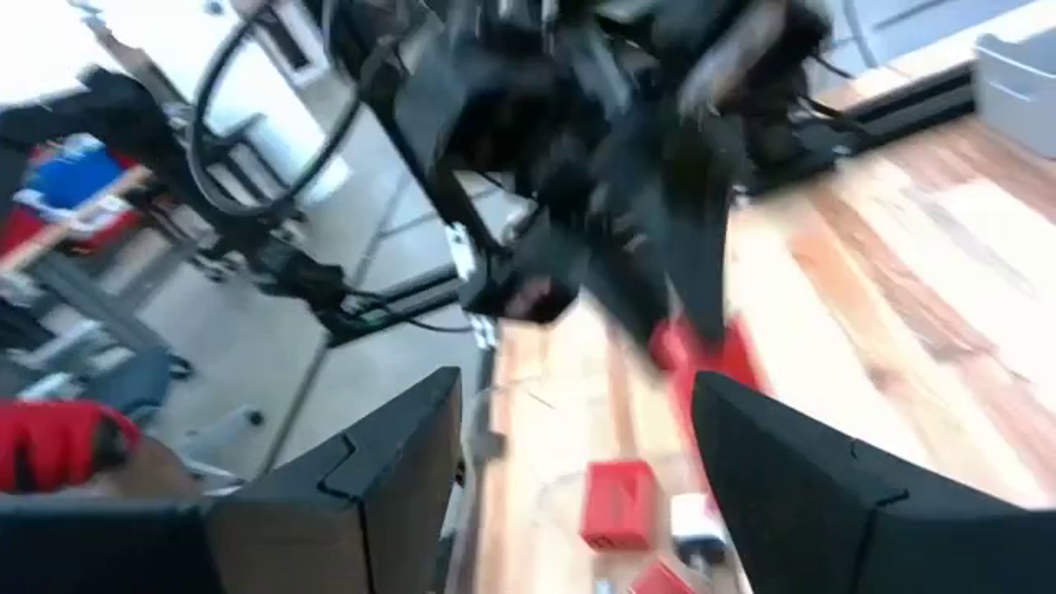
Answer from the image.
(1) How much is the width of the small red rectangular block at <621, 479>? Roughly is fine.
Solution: ~5cm
